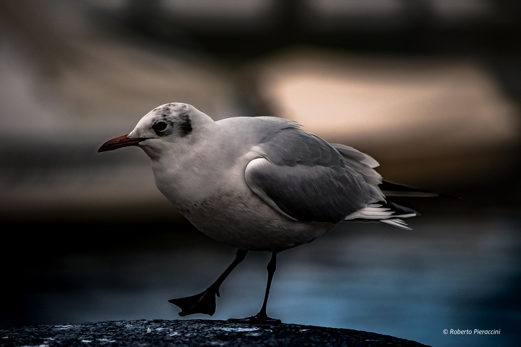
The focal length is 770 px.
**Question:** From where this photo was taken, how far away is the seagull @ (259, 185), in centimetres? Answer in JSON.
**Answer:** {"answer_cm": 73.9}

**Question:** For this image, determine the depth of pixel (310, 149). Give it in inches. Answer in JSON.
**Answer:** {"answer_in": 31.5}

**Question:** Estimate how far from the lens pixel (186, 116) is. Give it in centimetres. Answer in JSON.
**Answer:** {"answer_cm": 73.1}

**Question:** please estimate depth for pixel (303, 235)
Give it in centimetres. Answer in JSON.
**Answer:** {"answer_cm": 78.7}

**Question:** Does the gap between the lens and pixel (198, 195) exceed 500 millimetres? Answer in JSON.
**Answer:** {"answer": true}

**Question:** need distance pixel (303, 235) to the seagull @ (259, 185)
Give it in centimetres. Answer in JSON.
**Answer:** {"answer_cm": 8.4}

